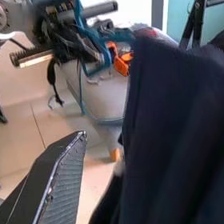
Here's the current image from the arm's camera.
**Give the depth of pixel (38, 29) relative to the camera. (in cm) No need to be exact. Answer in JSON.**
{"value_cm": 33}

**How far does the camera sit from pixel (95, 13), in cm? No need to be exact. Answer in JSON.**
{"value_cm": 31}

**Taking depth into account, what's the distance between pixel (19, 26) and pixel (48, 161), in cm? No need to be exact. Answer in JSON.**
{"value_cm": 33}

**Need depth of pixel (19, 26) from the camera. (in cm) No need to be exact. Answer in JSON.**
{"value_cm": 39}

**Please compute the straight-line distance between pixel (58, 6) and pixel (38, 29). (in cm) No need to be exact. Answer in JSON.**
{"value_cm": 4}

